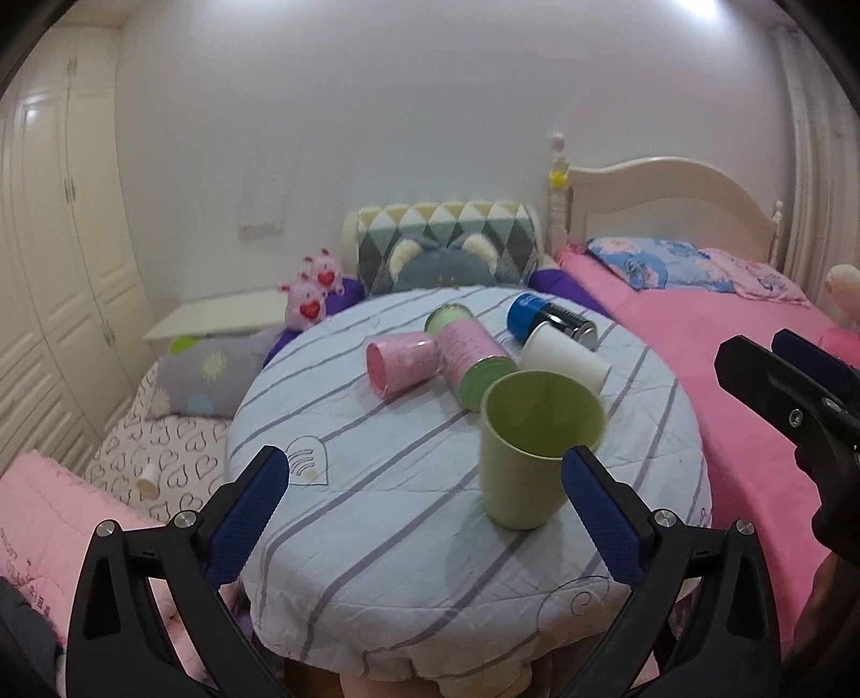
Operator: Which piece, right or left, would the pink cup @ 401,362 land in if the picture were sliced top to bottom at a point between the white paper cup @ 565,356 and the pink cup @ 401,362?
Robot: Left
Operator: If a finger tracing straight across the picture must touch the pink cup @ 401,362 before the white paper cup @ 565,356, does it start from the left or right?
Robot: Left
